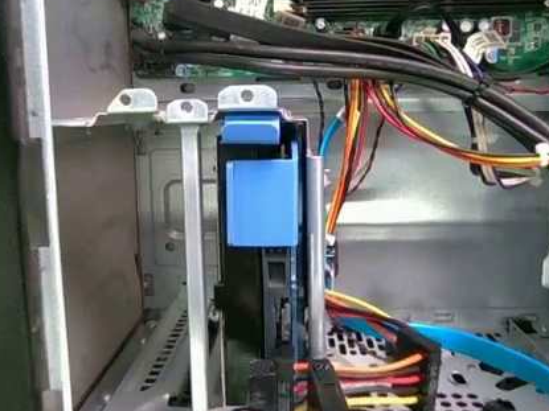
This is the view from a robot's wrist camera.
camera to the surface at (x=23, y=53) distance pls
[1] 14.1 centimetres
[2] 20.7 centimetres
1
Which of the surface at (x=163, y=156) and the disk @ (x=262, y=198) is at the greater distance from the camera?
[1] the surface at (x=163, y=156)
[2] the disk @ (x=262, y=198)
1
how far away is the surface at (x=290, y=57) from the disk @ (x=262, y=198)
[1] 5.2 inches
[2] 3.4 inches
2
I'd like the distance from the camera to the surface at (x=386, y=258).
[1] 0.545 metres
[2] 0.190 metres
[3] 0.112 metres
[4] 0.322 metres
4
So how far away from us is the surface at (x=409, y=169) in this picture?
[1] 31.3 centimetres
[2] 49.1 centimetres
1
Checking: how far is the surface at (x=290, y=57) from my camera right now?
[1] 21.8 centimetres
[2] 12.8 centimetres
1
